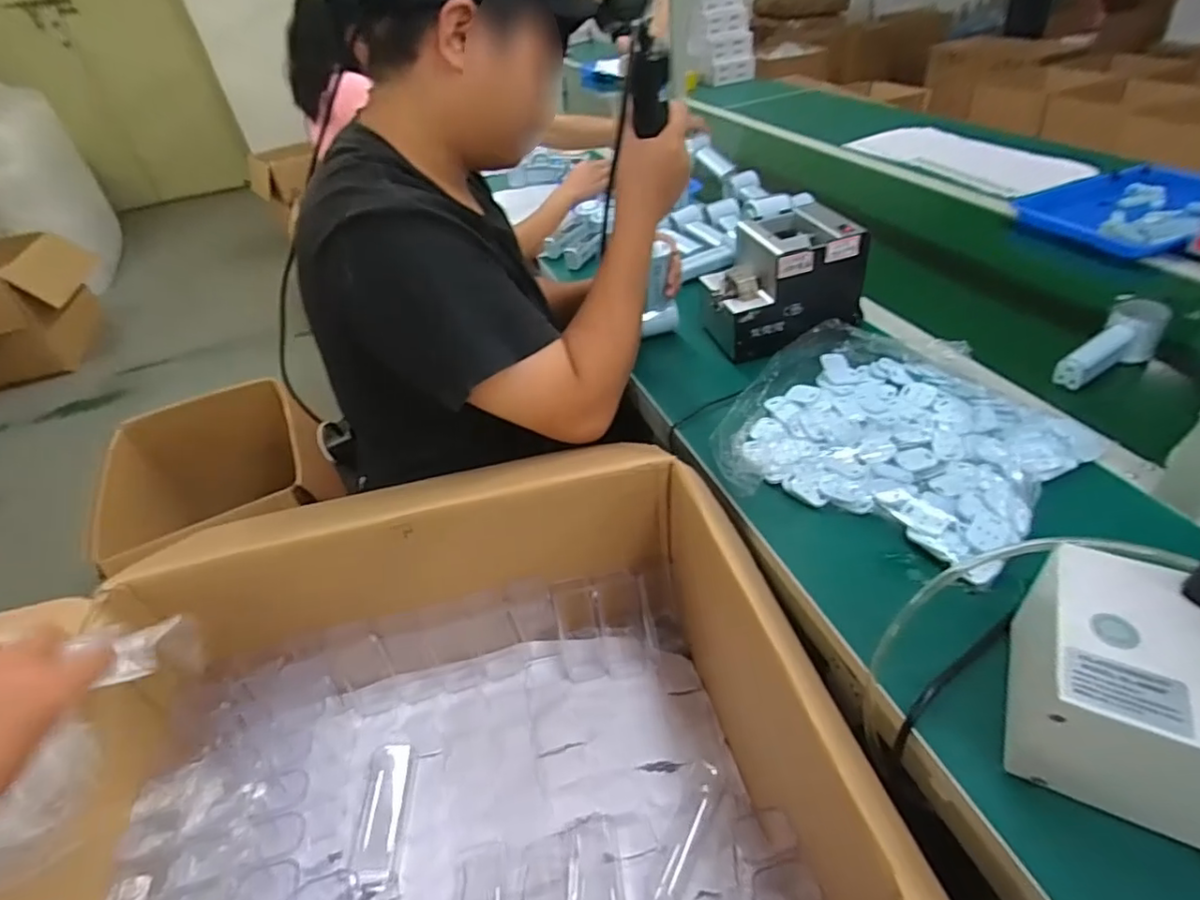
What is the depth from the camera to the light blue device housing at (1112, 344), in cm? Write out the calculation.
Edges: (1160, 302), (1074, 391)
Actual size across the line of sight: about 14.5 cm
Size in pixels = sqrt((1160 - 1074)^2 + (391 - 302)^2) = 124 px
Focal length: about 600 px
Depth = focal length * actual size / size in pixels = 600 * 14.5 / 124 = 70.2 cm
